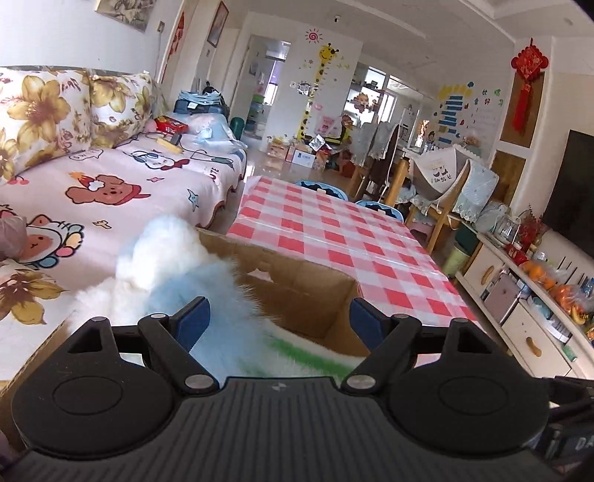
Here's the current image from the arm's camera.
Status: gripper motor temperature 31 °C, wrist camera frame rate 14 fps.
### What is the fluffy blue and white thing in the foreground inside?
A cardboard box

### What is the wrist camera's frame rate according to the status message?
14 fps

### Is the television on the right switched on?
No, its screen is dark.

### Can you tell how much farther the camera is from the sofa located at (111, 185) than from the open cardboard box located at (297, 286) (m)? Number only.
0.43

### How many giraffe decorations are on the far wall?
One

